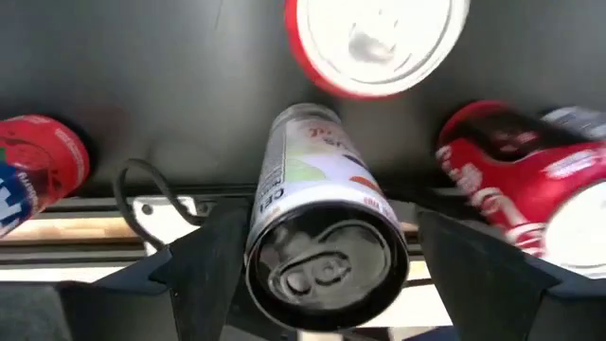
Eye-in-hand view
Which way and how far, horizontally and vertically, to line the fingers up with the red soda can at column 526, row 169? 9.9 cm to the right and 0.6 cm up to line up with the red soda can at column 526, row 169.
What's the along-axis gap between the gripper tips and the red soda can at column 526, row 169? Roughly 4.6 cm ahead of the tips.
